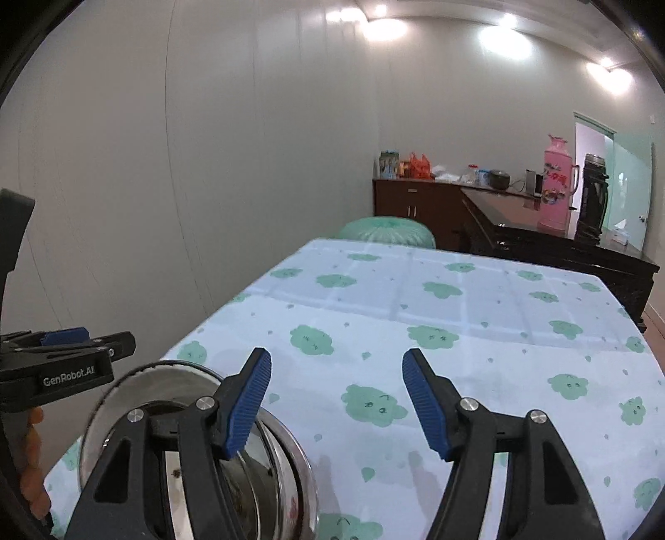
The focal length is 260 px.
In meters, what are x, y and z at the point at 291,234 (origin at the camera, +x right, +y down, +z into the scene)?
(-0.193, -0.226, 1.104)

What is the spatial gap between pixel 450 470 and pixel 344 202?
175.6 centimetres

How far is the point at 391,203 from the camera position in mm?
2551

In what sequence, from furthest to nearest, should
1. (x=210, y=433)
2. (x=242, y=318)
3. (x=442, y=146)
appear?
(x=442, y=146) > (x=242, y=318) > (x=210, y=433)

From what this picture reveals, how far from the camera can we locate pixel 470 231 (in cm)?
118.5

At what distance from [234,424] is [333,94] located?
178.6cm

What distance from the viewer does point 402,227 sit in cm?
127.1

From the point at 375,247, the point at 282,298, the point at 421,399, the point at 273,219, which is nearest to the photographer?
the point at 421,399

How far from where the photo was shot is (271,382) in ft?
0.854

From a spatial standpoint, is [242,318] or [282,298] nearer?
[242,318]

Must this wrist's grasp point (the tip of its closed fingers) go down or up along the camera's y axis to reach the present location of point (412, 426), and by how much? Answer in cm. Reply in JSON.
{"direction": "down", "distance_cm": 9.3}

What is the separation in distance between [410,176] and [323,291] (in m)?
2.553

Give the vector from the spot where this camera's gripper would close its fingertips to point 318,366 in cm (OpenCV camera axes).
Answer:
(-1.9, 5.6, 15.1)

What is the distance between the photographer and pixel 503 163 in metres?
2.176

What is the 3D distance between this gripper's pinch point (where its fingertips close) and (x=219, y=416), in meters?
0.072

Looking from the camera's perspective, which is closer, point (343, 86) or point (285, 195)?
point (285, 195)

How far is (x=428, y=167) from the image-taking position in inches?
94.83

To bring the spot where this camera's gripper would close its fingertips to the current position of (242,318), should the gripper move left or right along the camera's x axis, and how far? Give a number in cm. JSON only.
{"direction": "left", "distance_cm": 14.2}

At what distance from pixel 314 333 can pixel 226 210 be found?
569 mm

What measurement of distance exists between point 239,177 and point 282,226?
1.077 ft

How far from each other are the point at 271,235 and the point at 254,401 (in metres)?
0.931

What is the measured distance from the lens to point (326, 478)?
6.42 inches

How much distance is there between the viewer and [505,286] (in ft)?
1.307

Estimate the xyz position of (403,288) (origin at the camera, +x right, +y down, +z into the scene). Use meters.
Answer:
(0.116, 0.004, 0.420)

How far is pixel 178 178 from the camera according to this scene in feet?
1.705

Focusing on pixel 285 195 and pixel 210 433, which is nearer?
pixel 210 433

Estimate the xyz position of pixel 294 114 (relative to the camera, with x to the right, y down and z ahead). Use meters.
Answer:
(-0.185, -0.776, 0.963)
